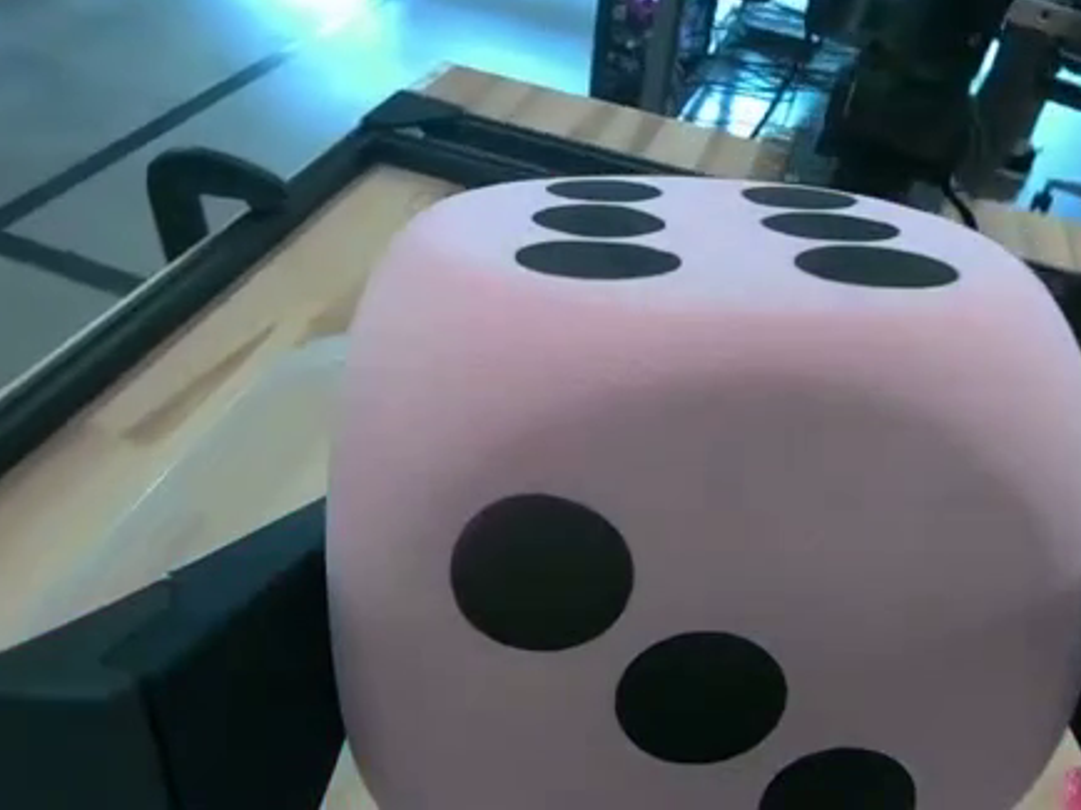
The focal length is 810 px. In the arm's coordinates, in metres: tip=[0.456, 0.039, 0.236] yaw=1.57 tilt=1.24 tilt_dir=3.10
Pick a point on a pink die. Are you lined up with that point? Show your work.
Pink die: pixel (716, 539)
Going straight down, the gripper lands at: (704, 509)
Offset right in the image ≈ -0.006 m
Offset up in the image ≈ -0.029 m
Image right, in the arm's axes = (cos(yaw), sin(yaw)) = (cos(1.57), sin(1.57)) = (0.001, 1.000)
Image up, in the arm's axes = (-sin(yaw), cos(yaw)) = (-1.000, 0.001)
Move = offset right × image right + offset up × image up = -0.006 × (0.001, 1.000) + (-0.029) × (-1.000, 0.001) = (0.029, -0.006) m
Target = tip + move = (0.456, 0.039) + (0.029, -0.006) = (0.485, 0.033) m
Distance to move = √(0.029² + (-0.006)²) = 0.030 m
Lined up (within 0.02 m)? 0.030 ≥ 0.02, so no
